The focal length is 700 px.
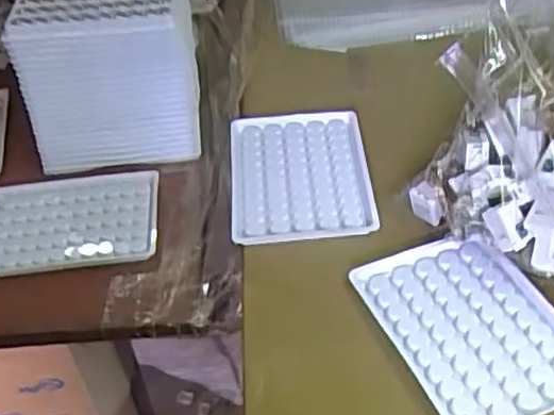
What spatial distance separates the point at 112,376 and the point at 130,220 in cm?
16.3

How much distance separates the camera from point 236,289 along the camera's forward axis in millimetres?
486

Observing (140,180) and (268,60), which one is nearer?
(140,180)

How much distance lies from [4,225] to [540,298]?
1.261 ft

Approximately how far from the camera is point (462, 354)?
1.222 ft

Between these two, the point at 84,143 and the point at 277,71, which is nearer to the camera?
the point at 84,143

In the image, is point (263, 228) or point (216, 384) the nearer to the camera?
point (263, 228)

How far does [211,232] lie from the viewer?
1.674 feet

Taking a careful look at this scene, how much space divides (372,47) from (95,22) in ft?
0.755

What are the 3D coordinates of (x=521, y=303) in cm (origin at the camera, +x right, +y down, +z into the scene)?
(14.0, 5.5, 39.3)

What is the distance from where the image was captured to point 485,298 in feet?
1.312

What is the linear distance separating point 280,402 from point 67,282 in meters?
0.204

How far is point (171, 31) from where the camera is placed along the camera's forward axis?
52.0cm

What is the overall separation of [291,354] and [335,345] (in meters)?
0.025

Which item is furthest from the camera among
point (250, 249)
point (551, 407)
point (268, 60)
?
point (268, 60)

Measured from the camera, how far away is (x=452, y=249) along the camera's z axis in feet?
1.396

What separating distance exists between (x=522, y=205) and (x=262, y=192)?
0.171 meters

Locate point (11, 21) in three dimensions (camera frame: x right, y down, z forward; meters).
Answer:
(-0.190, -0.132, 0.526)

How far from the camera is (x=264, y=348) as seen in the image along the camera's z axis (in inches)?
15.32

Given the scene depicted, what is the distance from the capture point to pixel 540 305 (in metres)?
0.390

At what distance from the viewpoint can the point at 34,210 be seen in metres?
0.545

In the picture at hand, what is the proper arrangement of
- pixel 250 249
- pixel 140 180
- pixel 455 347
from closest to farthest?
1. pixel 455 347
2. pixel 250 249
3. pixel 140 180

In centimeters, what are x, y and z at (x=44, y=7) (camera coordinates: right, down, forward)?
(-17.2, -14.7, 54.5)
